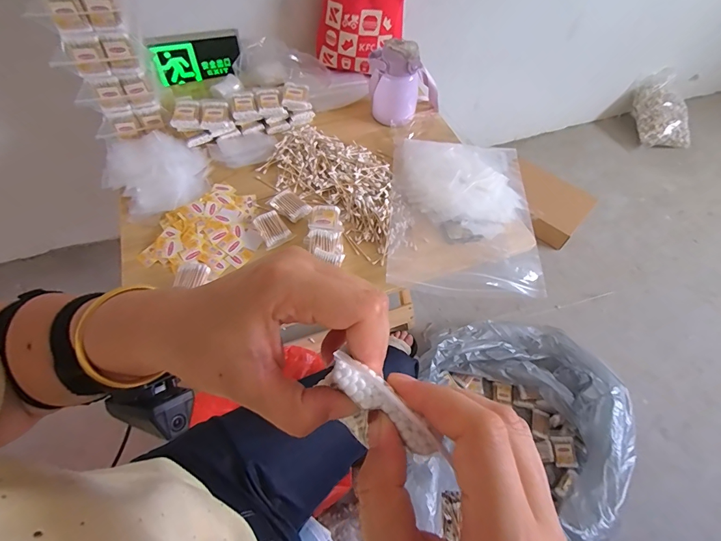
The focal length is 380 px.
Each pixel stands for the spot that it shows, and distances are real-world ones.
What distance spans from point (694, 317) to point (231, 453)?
1471 millimetres

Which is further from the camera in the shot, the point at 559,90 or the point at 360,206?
the point at 559,90

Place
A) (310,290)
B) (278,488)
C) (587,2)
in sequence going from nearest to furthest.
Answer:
(310,290), (278,488), (587,2)

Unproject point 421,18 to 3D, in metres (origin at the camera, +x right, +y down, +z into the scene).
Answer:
(0.189, -0.773, 1.154)

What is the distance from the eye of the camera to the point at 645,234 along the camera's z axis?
4.807 feet

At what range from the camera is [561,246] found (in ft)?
4.403

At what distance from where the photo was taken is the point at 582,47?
134.0 cm

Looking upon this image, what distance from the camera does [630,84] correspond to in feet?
5.349

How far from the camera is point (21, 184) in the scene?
40.90 inches

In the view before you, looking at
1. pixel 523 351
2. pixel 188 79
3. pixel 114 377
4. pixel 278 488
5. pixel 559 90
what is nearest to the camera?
pixel 114 377

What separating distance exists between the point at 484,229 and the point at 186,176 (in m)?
0.603

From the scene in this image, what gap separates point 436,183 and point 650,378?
94.0cm

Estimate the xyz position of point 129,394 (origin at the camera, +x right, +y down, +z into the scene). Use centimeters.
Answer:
(-16.5, 8.9, 26.9)

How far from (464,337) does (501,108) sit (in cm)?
91.8

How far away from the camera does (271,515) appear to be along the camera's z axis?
17.01 inches

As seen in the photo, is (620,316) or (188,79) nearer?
(188,79)

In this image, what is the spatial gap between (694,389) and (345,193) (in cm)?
120.0

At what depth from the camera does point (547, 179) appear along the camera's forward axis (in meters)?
1.371

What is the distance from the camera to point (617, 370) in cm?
114.1

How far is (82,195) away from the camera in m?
1.141

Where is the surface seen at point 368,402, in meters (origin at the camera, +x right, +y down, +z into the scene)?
(0.004, 0.058, 0.166)

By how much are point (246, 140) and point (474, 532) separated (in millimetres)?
857

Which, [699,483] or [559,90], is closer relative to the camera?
[699,483]
